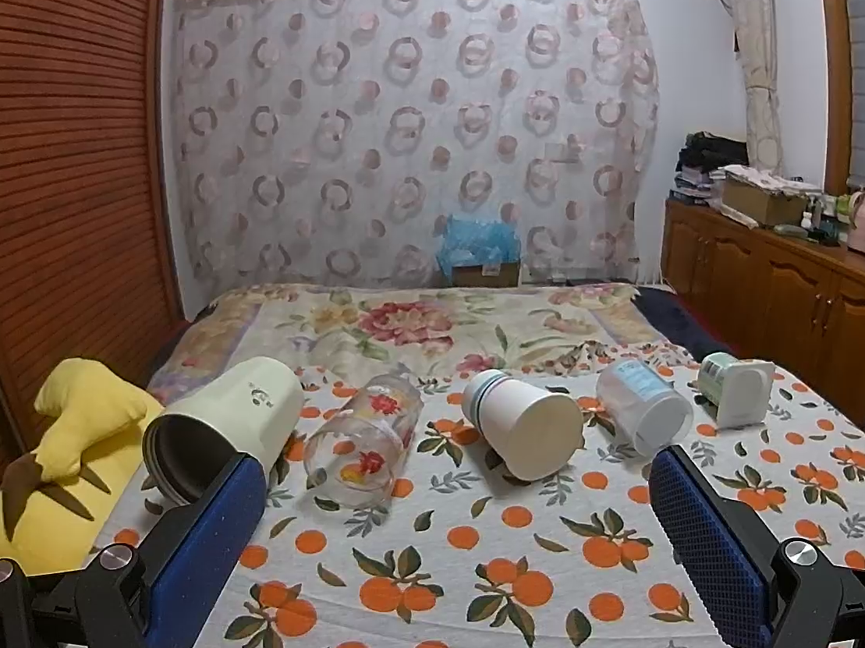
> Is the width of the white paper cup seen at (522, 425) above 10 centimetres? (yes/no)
no
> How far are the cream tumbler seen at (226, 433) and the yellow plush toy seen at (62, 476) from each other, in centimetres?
34.4 centimetres
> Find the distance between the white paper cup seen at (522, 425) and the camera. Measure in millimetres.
326 millimetres
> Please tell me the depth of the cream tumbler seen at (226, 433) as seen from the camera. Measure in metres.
0.266 metres
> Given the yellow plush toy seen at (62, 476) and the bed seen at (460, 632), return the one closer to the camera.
the bed
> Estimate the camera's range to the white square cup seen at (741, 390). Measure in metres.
0.388 metres
